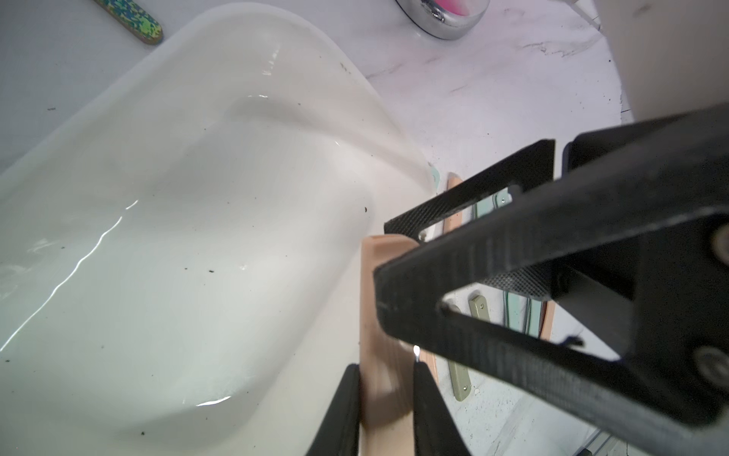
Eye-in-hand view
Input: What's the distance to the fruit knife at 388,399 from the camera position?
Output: around 7.7cm
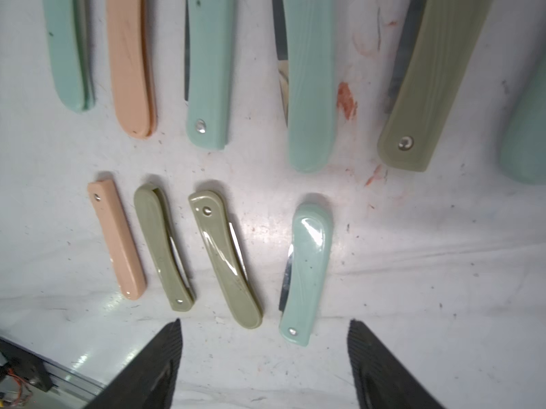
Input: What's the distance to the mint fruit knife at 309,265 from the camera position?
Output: around 13.2cm
